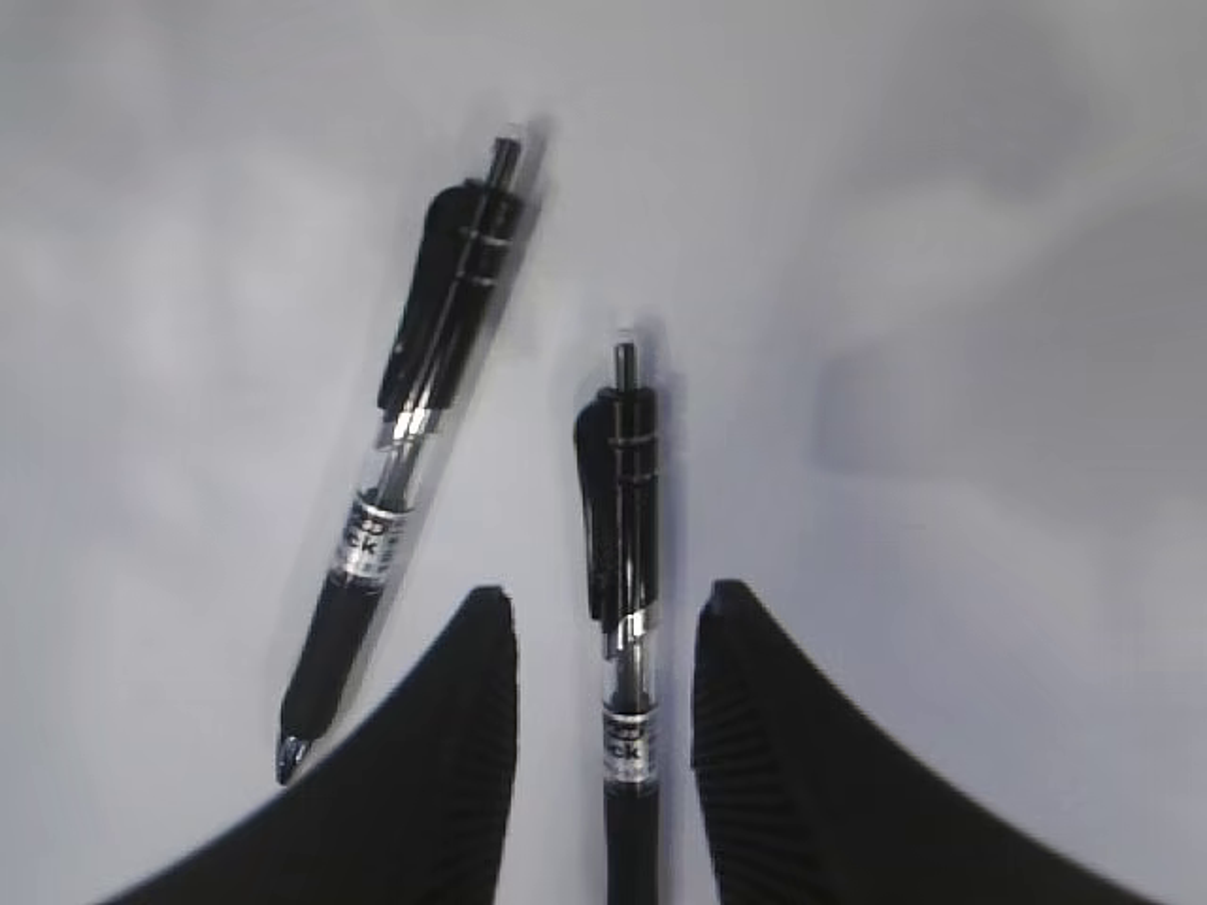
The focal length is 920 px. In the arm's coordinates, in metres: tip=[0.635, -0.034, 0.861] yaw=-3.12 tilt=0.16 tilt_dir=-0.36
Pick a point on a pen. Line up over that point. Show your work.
Pen: pixel (472, 217)
Spot straight below the gripper: (635, 446)
Gap right in the image ≈ -0.030 m
Gap up in the image ≈ 0.041 m
Image right, in the arm's axes = (cos(yaw), sin(yaw)) = (cos(-3.12), sin(-3.12)) = (-1.000, -0.022)
Image up, in the arm's axes = (-sin(yaw), cos(yaw)) = (0.022, -1.000)
Move = gap right × image right + gap up × image up = -0.030 × (-1.000, -0.022) + 0.041 × (0.022, -1.000) = (0.031, -0.040) m
Goal = tip + move = (0.635, -0.034) + (0.031, -0.040) = (0.666, -0.074) m
Distance to move = √(0.031² + (-0.040)²) = 0.051 m
Lined up before the move (within 0.02 m)? 0.051 ≥ 0.02, so no
